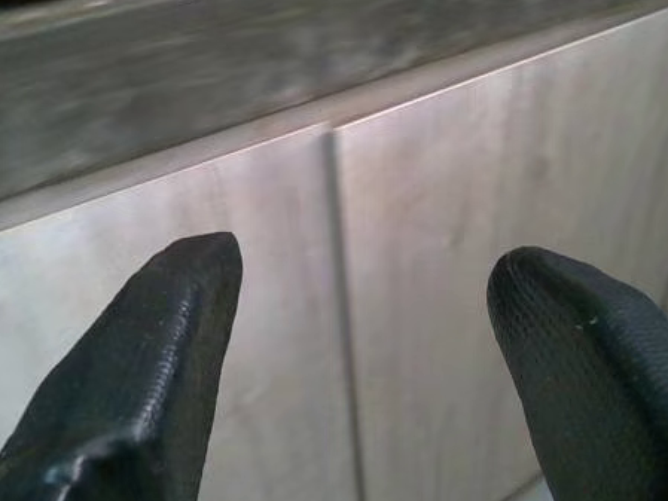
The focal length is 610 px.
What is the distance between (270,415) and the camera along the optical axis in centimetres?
48.8

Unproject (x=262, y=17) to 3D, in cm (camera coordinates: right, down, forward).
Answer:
(-3.8, -12.1, 30.5)

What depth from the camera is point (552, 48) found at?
1.422ft

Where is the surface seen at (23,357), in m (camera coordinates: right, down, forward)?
(-0.176, 0.060, 0.341)

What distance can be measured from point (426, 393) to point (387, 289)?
0.168 metres

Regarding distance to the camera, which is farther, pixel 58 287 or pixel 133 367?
pixel 58 287

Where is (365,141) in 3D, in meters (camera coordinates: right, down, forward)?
(0.019, -0.069, 0.383)

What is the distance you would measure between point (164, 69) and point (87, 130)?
0.048 m

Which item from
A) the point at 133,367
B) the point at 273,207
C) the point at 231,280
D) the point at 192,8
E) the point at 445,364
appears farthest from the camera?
the point at 445,364

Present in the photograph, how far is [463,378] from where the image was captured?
61.7cm

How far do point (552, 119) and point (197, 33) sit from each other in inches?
11.82

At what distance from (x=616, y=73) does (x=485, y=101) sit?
0.467 feet

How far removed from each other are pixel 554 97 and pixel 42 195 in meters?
0.364

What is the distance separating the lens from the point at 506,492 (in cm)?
88.2

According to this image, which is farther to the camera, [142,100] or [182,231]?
[182,231]

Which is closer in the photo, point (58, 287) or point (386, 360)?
point (58, 287)

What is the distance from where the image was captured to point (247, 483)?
524mm

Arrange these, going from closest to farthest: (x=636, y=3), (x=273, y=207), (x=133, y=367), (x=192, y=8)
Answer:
(x=133, y=367) < (x=192, y=8) < (x=273, y=207) < (x=636, y=3)

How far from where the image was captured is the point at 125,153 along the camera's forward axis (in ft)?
1.006

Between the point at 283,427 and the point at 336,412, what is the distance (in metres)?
0.052

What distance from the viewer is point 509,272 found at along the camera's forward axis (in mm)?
98

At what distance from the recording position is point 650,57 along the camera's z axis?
1.627 feet

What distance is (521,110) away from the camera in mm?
446
